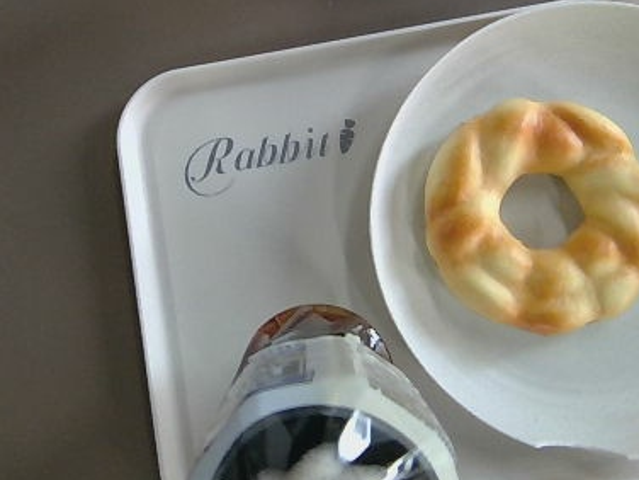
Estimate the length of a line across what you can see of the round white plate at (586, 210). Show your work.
Real size ≈ 20.0 cm
Edge pixels: (586, 2), (586, 446)
Size in pixels = 446 − 2 = 444 px
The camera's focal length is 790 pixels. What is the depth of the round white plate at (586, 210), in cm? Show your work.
Depth = focal length × real size / size in pixels = 790 × 20.0 / 444 = 35.6 cm
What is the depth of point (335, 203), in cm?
38.2
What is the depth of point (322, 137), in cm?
38.6
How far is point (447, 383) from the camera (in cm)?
35.2
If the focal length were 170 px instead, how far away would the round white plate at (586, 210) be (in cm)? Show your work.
Depth = focal length × real size / size in pixels = 170 × 20.0 / 444 = 7.7 cm
